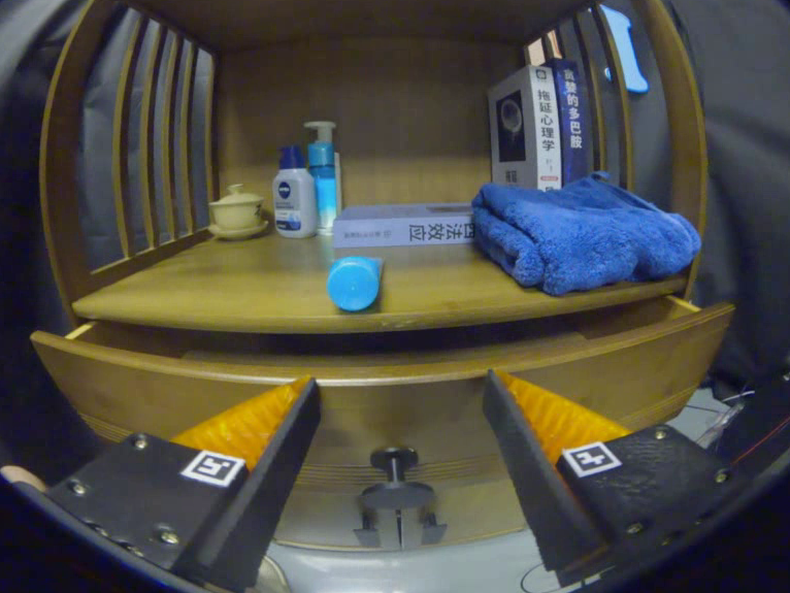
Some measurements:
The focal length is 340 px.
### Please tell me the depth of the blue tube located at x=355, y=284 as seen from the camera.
7.8in.

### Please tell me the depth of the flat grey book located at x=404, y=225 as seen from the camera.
15.0in.

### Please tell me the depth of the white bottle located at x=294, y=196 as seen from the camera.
16.9in.

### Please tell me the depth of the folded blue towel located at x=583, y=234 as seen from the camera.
8.1in.

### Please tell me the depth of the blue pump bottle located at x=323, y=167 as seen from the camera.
17.5in.

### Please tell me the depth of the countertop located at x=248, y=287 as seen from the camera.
10.0in.

